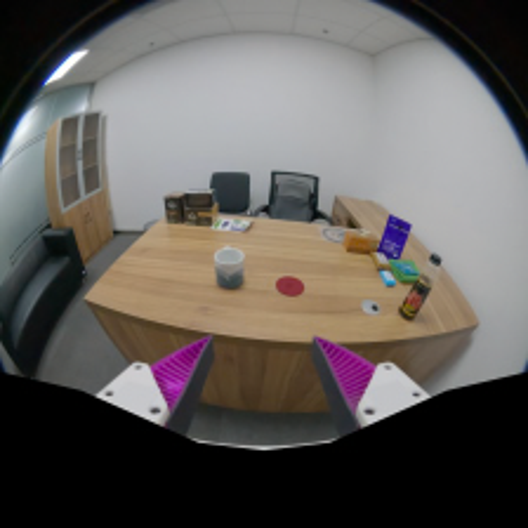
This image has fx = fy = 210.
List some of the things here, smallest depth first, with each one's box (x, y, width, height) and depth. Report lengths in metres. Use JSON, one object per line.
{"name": "dark sauce bottle", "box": [398, 255, 43, 66], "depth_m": 0.446}
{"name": "gray white mug", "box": [214, 245, 31, 45], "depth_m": 0.567}
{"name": "red round coaster", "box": [276, 276, 28, 21], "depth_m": 0.645}
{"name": "blue white small box", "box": [380, 271, 16, 17], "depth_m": 0.675}
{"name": "green packet", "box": [389, 259, 31, 24], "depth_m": 0.712}
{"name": "purple box", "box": [377, 214, 33, 45], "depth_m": 0.786}
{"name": "orange box", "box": [344, 229, 36, 26], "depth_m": 0.830}
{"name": "brown black box", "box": [184, 189, 30, 18], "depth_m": 0.893}
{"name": "brown black box", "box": [165, 191, 19, 33], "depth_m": 0.918}
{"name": "brown black box", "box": [184, 203, 33, 23], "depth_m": 0.945}
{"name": "wooden cabinet", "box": [332, 196, 26, 33], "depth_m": 1.516}
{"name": "black office chair", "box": [255, 172, 77, 52], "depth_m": 1.581}
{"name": "black office chair", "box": [210, 172, 40, 42], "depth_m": 1.824}

